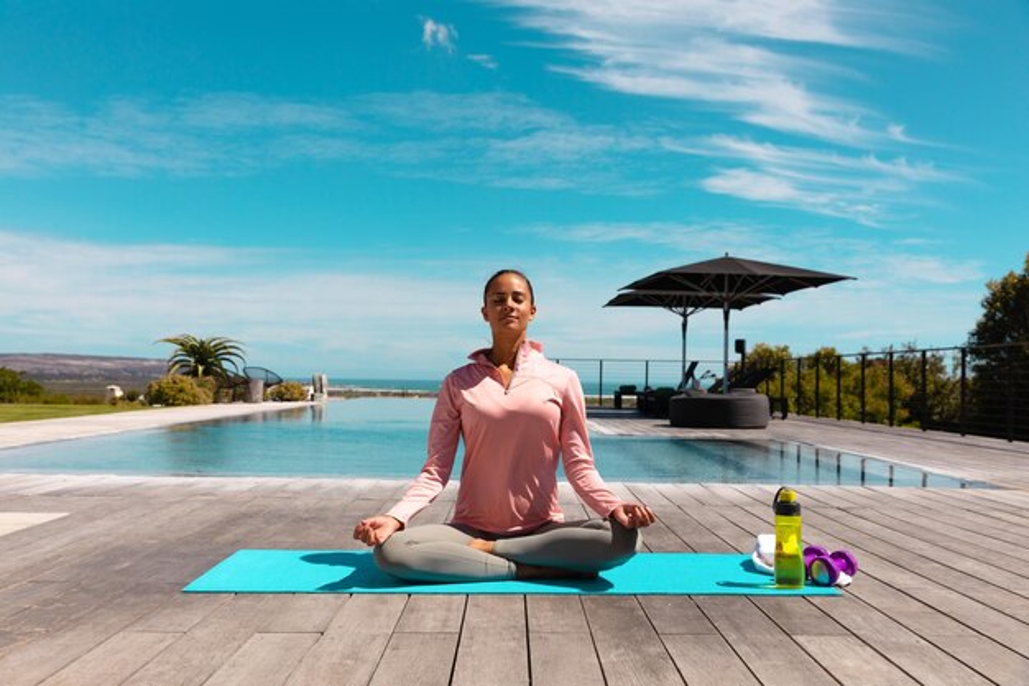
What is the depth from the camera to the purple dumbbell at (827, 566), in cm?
280.3
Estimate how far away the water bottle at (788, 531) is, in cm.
272.9
